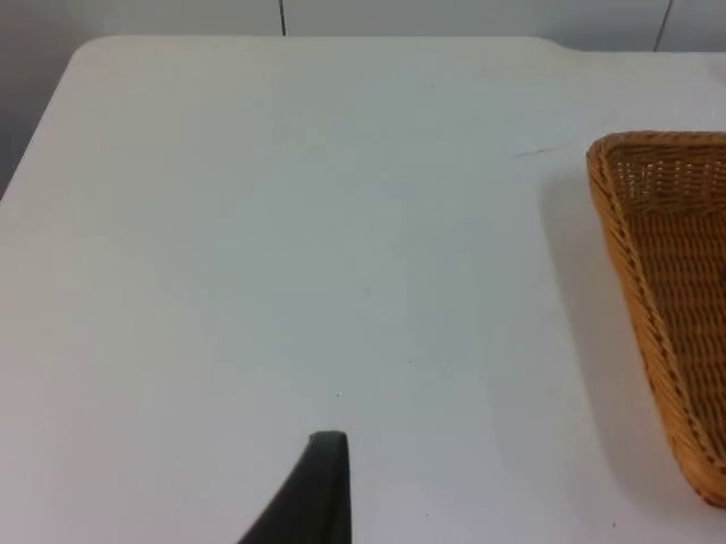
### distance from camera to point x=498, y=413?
That's 45.8 centimeters.

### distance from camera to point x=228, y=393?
That's 46.6 centimeters.

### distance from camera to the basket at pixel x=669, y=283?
That's 52.6 centimeters.

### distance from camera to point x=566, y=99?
That's 69.8 centimeters.

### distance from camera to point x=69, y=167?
That's 62.3 centimeters.

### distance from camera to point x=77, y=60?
That's 74.2 centimeters.

